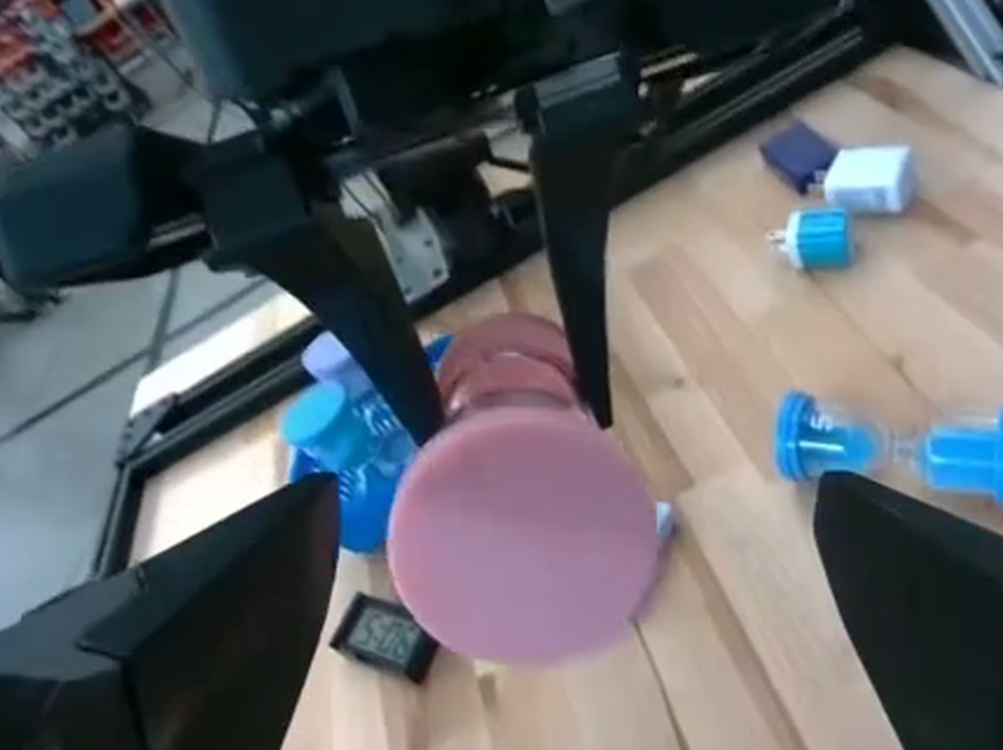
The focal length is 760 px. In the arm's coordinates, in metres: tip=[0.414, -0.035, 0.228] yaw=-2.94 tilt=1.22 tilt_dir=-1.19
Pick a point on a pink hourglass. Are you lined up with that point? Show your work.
Pink hourglass: at (520, 536)
Spot straight below the gripper: (606, 530)
Gap right in the picture ≈ -0.014 m
Gap up in the picture ≈ 0.003 m
Picture right, in the arm's axes = (cos(yaw), sin(yaw)) = (cos(-2.94), sin(-2.94)) = (-0.980, -0.200)
Picture up, in the arm's axes = (-sin(yaw), cos(yaw)) = (0.200, -0.980)
Move = gap right × picture right + gap up × picture up = -0.014 × (-0.980, -0.200) + 0.003 × (0.200, -0.980) = (0.014, 0.000) m
Goal = tip + move = (0.414, -0.035) + (0.014, 0.000) = (0.428, -0.035) m
Distance to move = √(0.014² + 0.000²) = 0.014 m
Lined up (within 0.02 m)? 0.014 < 0.02, so yes
